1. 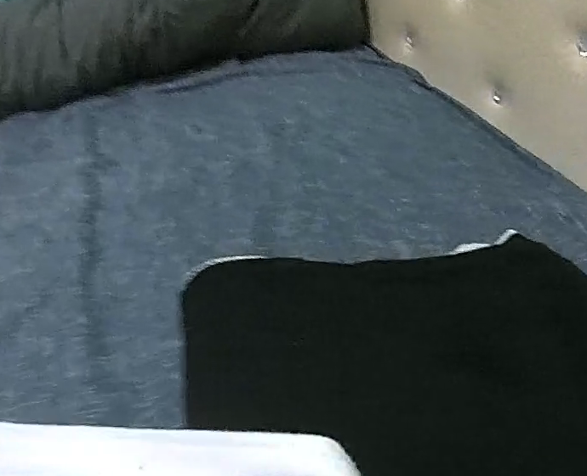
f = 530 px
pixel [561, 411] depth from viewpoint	7.3 inches
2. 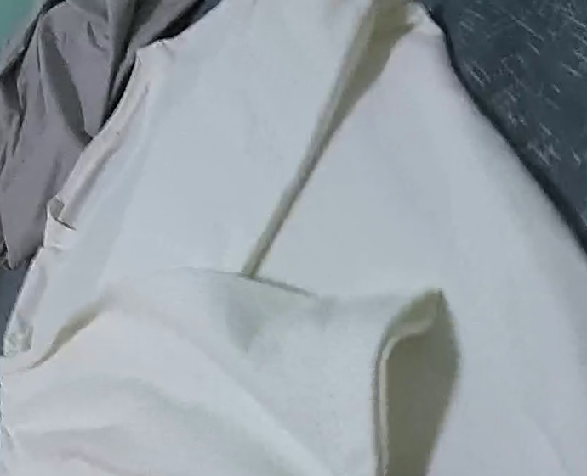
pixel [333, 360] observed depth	5.3 inches
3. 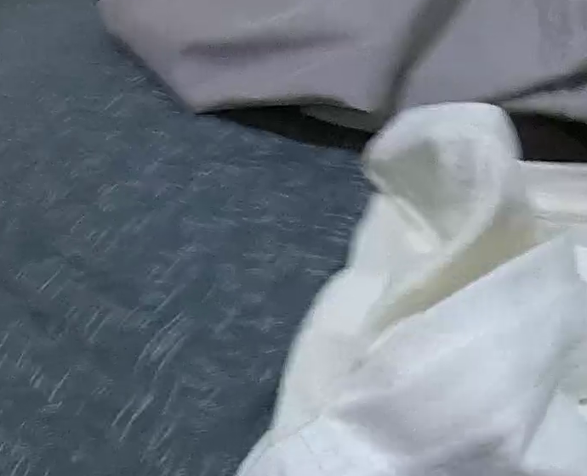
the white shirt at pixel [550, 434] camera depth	3.8 inches
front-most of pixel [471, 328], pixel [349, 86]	pixel [471, 328]
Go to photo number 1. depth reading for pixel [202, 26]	26.4 inches
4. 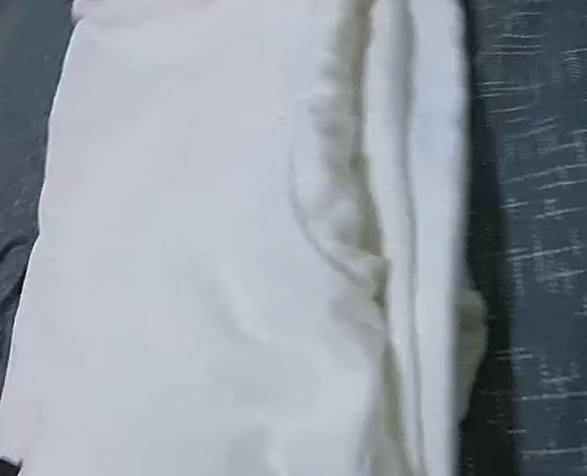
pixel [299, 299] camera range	4.9 inches
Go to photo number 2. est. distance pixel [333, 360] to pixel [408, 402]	1.0 inches
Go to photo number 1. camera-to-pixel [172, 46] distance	26.8 inches
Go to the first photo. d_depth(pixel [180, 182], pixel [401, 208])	2.6 inches
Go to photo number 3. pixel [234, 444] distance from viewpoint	5.3 inches
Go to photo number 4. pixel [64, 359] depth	7.3 inches
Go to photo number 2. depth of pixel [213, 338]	7.0 inches
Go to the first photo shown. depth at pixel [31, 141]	24.4 inches
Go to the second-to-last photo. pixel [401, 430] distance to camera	4.0 inches
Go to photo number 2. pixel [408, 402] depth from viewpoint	4.7 inches
